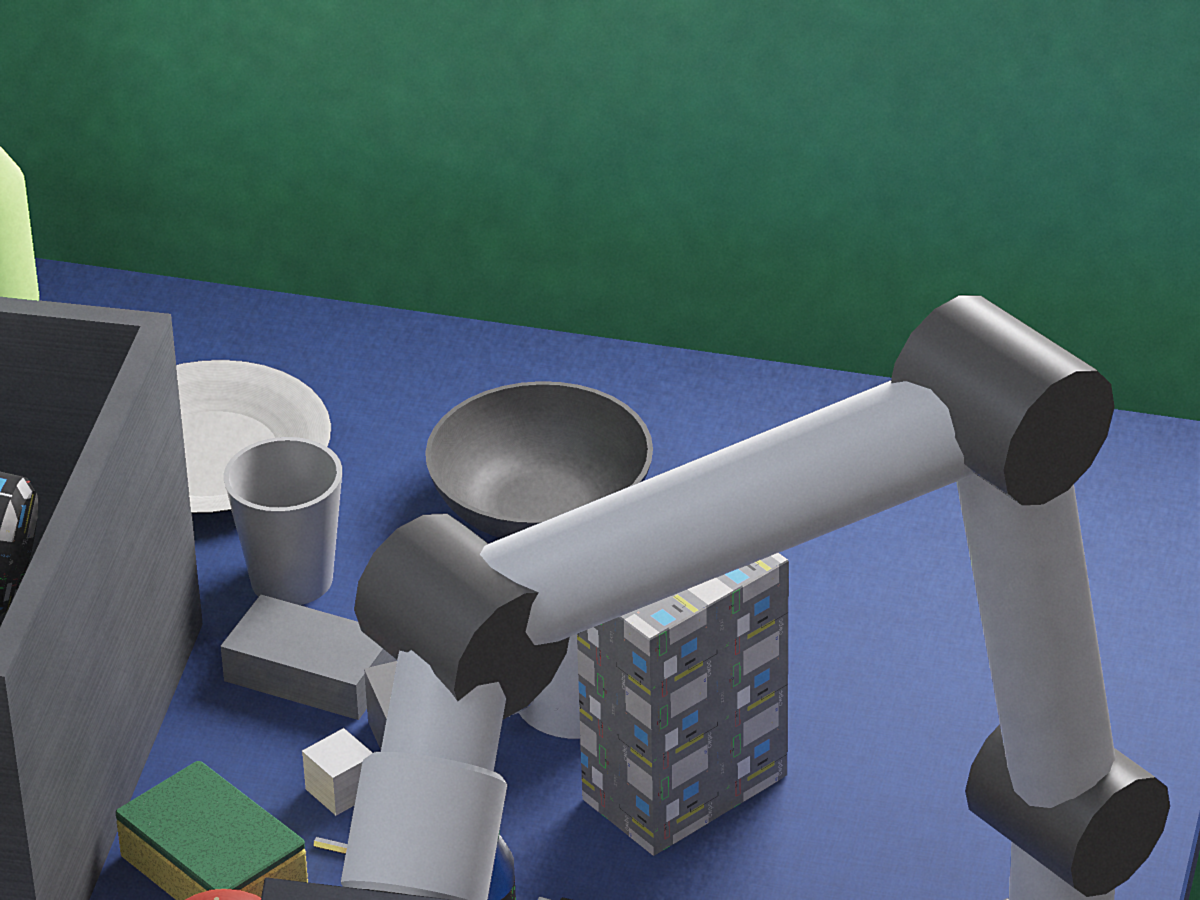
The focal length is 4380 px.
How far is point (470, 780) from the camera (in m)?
1.969
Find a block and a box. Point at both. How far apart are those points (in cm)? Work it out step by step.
Block: pixel (334, 770), depth ≈ 235.7 cm
Box: pixel (687, 704), depth ≈ 229.4 cm
Difference across the image ≈ 19.3 cm
Depth difference = 235.7 - 229.4 = 6.3 cm
Distance = √(difference across the image² + depth difference²) = √(19.3² + 6.3²) = 20.3 cm
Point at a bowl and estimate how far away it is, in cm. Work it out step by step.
Location: (535, 453)
Edge pixels: (436, 488), (631, 409)
Size in the image = √((631 - 436)² + (488 - 409)²) = 210 px
Actual size ≈ 12.5 cm
Depth = focal length × actual size / size in the image = 4380 × 12.5 / 210 = 260.7 cm
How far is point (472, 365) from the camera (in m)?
2.684
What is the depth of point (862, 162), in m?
2.684
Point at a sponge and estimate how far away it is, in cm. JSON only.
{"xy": [206, 837], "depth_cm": 231.0}
